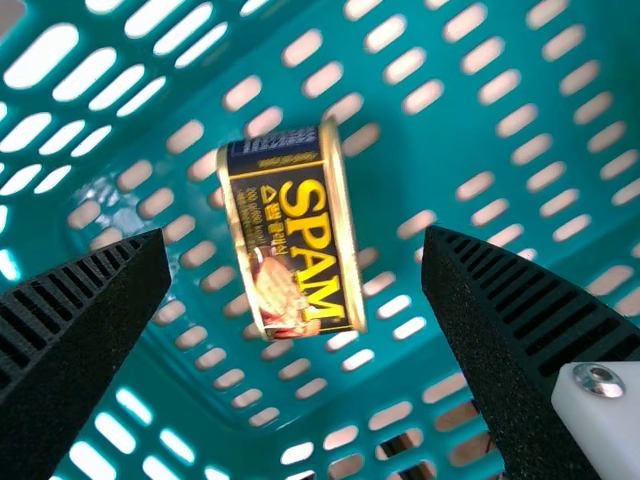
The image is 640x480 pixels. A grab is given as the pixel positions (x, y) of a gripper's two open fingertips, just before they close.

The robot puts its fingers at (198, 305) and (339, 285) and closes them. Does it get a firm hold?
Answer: No

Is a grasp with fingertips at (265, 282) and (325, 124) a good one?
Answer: No

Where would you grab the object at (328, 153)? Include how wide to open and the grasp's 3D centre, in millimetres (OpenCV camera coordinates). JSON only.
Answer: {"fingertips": [[223, 239], [372, 213]], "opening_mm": 74, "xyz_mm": [-11, -3, 191]}

